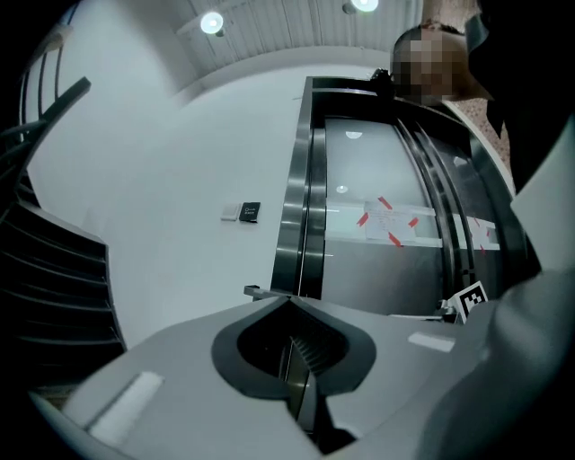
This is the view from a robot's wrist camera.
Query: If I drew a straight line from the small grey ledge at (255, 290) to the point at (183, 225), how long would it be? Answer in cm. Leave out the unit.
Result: 58.8
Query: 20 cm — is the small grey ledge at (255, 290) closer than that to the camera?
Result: No
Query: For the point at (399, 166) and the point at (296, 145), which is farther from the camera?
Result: point at (399, 166)
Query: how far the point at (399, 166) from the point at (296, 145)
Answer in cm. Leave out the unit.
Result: 73.9
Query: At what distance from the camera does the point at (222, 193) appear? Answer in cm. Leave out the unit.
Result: 64.4
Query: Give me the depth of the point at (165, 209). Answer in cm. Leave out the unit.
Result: 70.8
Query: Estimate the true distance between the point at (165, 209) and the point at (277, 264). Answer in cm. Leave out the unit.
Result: 84.5
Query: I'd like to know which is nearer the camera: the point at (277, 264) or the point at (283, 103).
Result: point at (277, 264)
